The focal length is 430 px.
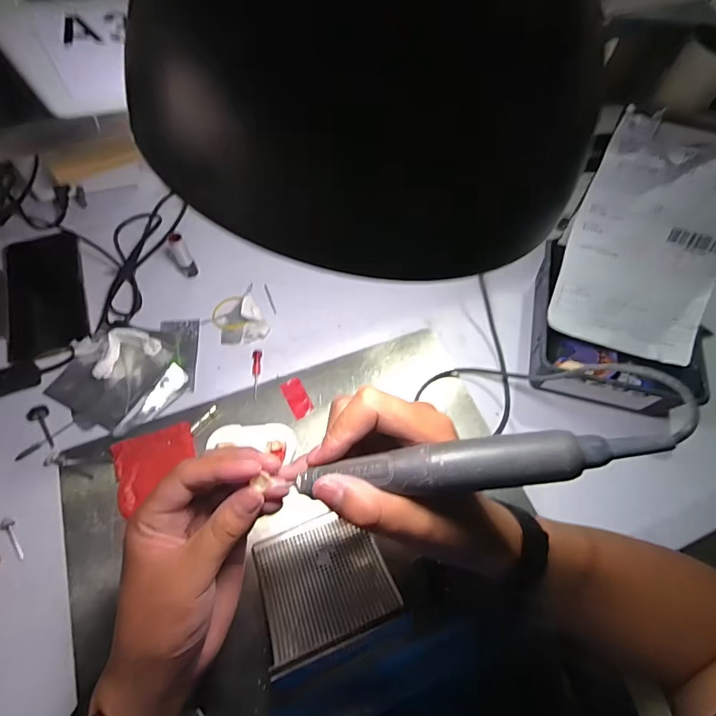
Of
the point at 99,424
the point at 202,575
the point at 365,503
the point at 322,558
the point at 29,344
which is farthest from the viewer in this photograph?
the point at 29,344

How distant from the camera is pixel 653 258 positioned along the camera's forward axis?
423mm

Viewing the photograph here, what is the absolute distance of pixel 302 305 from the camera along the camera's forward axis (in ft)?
1.654

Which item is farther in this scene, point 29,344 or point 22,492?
point 29,344

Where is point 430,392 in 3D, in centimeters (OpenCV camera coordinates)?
(7.5, 3.6, 44.8)

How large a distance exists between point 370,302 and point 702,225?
333mm

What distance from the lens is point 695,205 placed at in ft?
1.315

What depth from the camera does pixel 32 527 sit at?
373 millimetres

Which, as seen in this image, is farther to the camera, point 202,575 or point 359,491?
point 202,575

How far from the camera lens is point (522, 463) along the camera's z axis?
21.6 centimetres

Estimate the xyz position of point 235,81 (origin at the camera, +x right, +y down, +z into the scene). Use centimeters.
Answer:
(-3.4, -7.7, 11.9)

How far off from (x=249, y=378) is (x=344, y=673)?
28.0cm

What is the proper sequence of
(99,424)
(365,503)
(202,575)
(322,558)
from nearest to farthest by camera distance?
(365,503), (202,575), (322,558), (99,424)

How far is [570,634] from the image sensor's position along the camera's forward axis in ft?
1.035

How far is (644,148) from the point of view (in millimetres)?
395

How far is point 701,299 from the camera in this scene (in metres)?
0.421

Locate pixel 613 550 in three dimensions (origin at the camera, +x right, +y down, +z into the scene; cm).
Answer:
(18.7, 14.1, 31.4)

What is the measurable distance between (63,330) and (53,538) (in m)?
0.319

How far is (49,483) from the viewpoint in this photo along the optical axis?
39.2cm

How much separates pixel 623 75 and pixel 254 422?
59.3 centimetres

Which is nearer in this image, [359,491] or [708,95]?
[359,491]

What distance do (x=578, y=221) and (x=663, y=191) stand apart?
75mm

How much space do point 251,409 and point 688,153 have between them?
47.5cm
